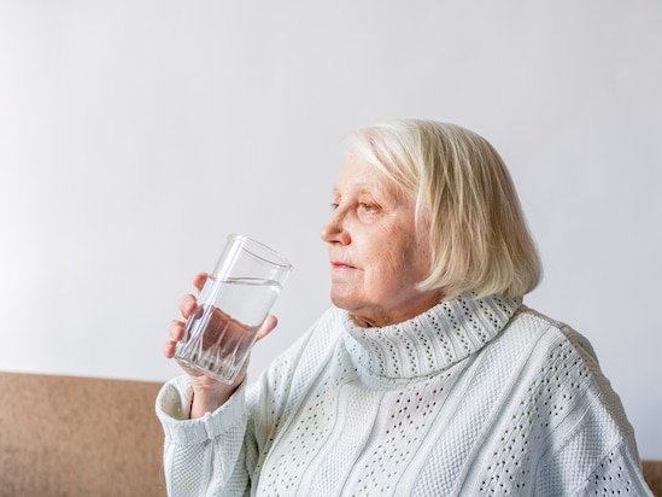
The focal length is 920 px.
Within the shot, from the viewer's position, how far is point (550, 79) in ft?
7.08

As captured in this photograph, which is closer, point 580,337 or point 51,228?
point 580,337

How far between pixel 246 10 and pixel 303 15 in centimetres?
15

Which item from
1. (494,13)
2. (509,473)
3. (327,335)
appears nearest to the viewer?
(509,473)

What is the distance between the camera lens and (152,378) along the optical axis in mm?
2381

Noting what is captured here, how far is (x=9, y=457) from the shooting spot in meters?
2.37

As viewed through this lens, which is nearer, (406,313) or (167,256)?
(406,313)

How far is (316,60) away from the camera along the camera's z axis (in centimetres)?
228

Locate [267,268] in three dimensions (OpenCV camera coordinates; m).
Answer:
(-0.09, 0.03, 1.30)

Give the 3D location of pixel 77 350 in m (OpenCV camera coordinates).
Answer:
(-0.66, 0.27, 2.41)

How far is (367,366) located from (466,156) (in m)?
0.36

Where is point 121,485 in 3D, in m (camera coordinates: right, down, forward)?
(-0.53, 0.60, 2.31)

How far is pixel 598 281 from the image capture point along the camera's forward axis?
214 cm

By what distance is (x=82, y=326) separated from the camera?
2412mm

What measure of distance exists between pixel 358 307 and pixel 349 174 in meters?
0.20

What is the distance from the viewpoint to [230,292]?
129 cm

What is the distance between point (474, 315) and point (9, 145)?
1530mm

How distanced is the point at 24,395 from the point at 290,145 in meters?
0.93

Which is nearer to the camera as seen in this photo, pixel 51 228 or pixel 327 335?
pixel 327 335

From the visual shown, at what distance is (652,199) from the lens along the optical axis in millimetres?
2093

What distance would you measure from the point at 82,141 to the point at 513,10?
1.14 m

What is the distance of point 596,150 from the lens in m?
2.13

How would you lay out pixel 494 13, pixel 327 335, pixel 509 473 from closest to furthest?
1. pixel 509 473
2. pixel 327 335
3. pixel 494 13
